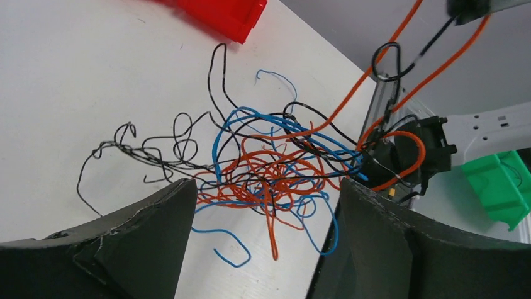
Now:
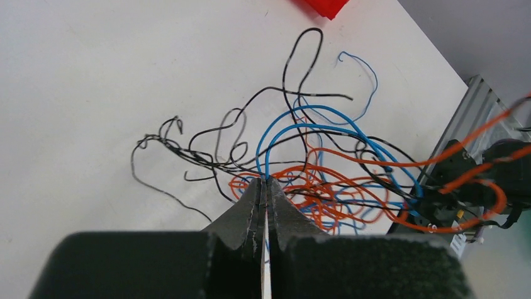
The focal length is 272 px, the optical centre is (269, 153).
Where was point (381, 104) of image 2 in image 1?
[303, 109]
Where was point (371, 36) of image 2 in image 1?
[283, 53]
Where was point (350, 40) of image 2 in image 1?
[265, 59]
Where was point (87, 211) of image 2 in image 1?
hidden
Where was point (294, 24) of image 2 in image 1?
[210, 52]
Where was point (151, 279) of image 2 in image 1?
on the gripper
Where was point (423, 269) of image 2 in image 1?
on the gripper
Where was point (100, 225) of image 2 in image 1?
hidden
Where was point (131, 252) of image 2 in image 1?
on the gripper
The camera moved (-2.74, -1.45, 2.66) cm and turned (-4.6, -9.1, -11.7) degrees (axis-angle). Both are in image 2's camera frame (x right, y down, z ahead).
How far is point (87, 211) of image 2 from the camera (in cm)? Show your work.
Same point in image 1: hidden, so can't triangulate
Estimated depth ≈ 26.0 cm
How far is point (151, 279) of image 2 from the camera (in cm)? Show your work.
Same point in image 1: it moves with the camera, so can't triangulate
Estimated depth ≈ 2.9 cm
